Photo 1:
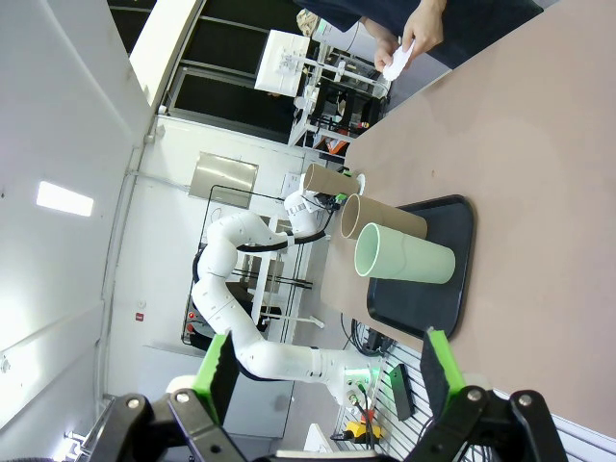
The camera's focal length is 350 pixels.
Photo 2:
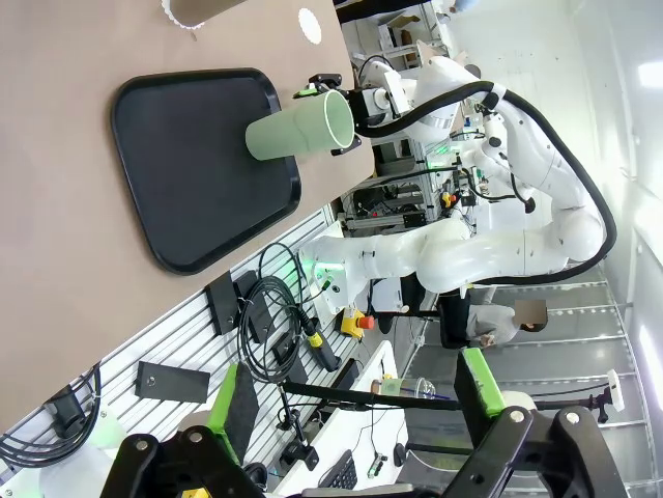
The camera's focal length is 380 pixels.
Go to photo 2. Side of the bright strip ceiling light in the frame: right.
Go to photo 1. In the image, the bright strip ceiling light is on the left.
